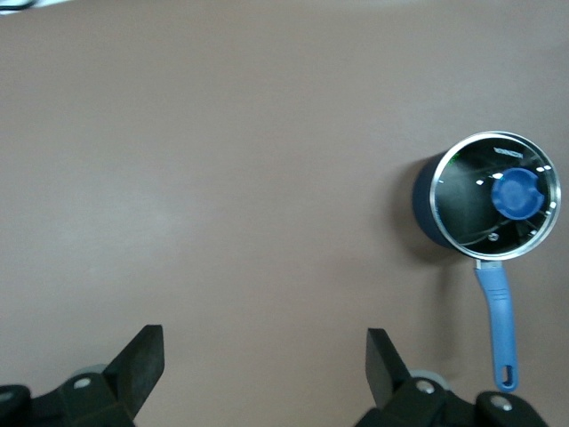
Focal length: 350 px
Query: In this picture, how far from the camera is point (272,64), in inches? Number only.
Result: 21.1
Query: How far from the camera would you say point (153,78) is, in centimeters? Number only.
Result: 53.5
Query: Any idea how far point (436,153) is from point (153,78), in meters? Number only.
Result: 0.458
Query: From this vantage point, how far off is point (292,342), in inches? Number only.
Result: 21.4
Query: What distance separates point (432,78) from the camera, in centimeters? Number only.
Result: 53.5
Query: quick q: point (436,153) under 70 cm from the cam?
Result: yes
